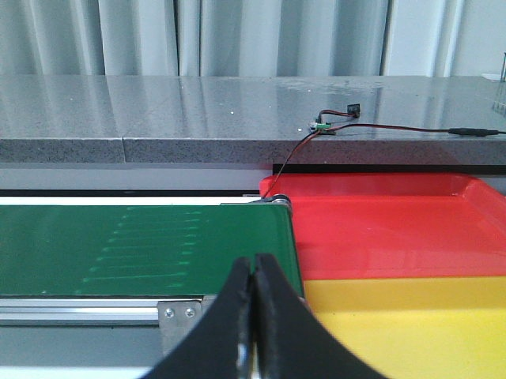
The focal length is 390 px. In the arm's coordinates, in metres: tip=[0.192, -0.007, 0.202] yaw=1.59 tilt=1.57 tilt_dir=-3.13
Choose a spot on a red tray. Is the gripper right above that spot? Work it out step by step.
Red tray: at (380, 229)
Where the gripper would land: below the picture
Gap right in the picture ≈ 0.158 m
Gap up in the picture ≈ 0.353 m
Picture right, in the arm's axes = (cos(yaw), sin(yaw)) = (cos(1.59), sin(1.59)) = (-0.019, 1.000)
Picture up, in the arm's axes = (-sin(yaw), cos(yaw)) = (-1.000, -0.019)
Move = gap right * picture right + gap up * picture up = 0.158 * (-0.019, 1.000) + 0.353 * (-1.000, -0.019) = (-0.356, 0.151) m
Target = tip + move = (0.192, -0.007) + (-0.356, 0.151) = (-0.164, 0.144) m
Distance to move = sqrt((-0.356)^2 + 0.151^2) = 0.387 m
Lined up (within 0.02 m)? 0.387 >= 0.02, so no
